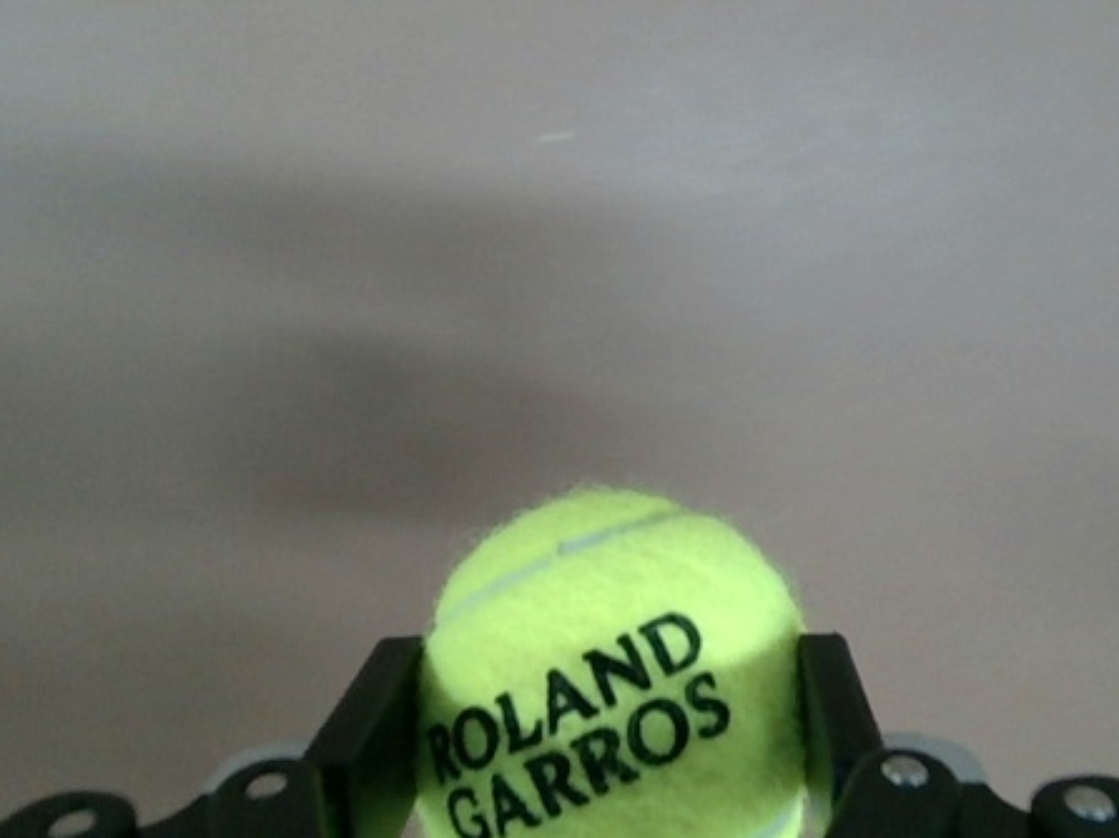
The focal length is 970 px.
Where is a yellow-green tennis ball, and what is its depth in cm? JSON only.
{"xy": [610, 738], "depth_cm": 12.9}
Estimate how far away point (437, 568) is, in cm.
39.2
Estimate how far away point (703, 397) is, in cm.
38.9
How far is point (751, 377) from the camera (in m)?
0.389
